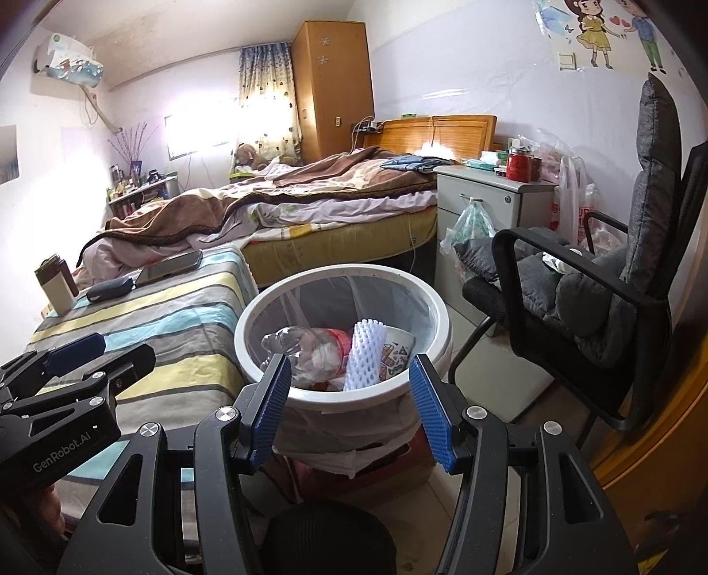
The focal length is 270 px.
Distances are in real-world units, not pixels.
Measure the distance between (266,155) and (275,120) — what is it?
0.40 metres

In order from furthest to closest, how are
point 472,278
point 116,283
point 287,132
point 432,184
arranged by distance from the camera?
point 287,132 → point 432,184 → point 472,278 → point 116,283

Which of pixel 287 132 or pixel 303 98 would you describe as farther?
pixel 287 132

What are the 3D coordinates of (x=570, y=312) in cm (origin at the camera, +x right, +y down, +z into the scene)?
(34.9, 3.1, 31.8)

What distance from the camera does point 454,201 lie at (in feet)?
2.93

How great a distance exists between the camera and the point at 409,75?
1452 millimetres

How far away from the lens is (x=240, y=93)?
210.3 centimetres

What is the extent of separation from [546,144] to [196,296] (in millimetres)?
1144

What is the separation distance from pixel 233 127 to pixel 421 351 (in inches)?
118.53

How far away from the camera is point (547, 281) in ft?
1.33

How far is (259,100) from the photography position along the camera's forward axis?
7.334 ft

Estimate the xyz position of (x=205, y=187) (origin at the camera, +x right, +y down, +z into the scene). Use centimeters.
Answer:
(-154.5, -115.9, 253.4)

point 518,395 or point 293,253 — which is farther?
point 293,253

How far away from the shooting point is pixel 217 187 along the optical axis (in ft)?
8.46

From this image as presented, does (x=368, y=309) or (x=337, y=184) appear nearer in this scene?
(x=368, y=309)

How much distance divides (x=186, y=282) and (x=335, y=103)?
2221 mm

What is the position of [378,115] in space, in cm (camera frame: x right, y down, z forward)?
(27.6, -157.2, 203.4)

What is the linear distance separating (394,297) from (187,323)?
0.28 m

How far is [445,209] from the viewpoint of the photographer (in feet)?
3.14

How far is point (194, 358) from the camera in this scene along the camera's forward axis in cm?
25.6

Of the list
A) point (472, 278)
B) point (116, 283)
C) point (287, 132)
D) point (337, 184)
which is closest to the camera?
point (116, 283)

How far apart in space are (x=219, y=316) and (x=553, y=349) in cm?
51.1

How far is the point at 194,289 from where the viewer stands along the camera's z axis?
0.39m
